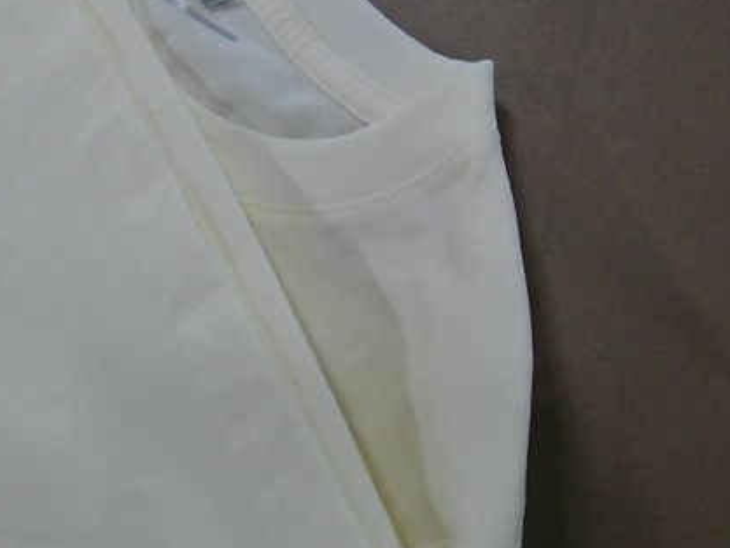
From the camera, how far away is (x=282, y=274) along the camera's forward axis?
23.5cm

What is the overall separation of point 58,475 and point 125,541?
31 mm

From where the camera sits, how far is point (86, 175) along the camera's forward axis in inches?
10.36

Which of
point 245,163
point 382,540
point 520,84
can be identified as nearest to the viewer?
point 382,540

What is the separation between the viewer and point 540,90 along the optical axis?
0.733 ft

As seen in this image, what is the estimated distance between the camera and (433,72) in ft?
0.768

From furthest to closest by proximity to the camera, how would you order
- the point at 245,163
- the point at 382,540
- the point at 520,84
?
the point at 245,163 → the point at 520,84 → the point at 382,540

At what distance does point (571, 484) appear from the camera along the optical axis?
0.651 ft

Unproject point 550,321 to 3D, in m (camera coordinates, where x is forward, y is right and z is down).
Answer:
(0.209, 0.048, 0.012)

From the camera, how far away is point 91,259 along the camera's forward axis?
256mm

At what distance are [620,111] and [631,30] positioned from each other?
2.3 cm

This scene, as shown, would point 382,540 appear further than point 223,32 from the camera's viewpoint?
No

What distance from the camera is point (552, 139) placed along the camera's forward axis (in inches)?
8.64

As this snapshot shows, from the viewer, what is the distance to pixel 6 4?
289 millimetres

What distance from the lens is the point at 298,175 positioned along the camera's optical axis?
24.1 centimetres

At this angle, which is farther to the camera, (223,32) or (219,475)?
(223,32)

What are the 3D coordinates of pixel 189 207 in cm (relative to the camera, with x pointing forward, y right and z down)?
(25.0, -5.3, -2.0)

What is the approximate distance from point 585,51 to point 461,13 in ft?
0.126

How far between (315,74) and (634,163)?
0.318ft

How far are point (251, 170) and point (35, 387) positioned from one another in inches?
3.71

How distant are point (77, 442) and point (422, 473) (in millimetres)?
107

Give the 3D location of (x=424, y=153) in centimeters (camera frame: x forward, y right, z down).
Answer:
(23.0, 1.7, -3.4)

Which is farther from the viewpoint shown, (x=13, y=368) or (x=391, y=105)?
(x=13, y=368)
